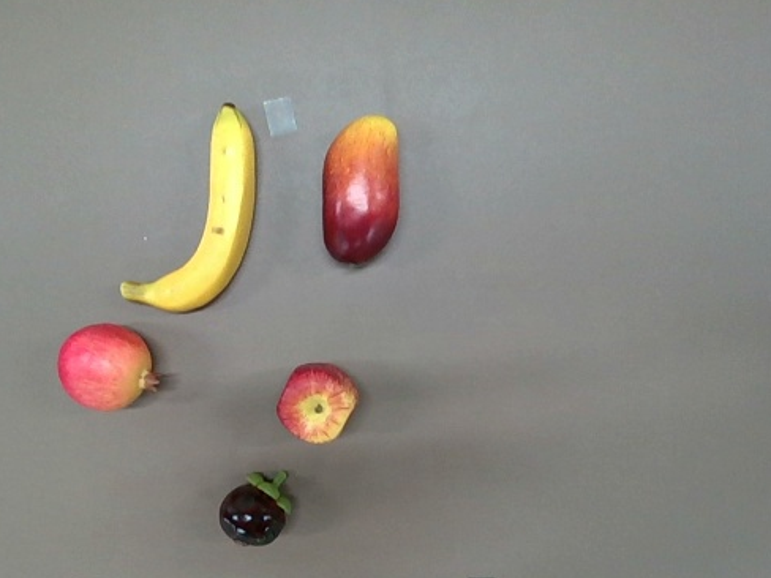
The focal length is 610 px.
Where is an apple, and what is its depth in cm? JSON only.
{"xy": [318, 400], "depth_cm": 51.8}
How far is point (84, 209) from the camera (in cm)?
55.4
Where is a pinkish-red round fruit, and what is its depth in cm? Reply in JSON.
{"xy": [105, 360], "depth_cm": 51.2}
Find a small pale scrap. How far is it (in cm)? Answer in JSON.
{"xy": [280, 112], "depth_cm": 53.1}
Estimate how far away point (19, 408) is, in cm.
59.4
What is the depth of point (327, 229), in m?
0.508
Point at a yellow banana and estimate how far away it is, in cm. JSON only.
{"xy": [185, 289], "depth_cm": 52.9}
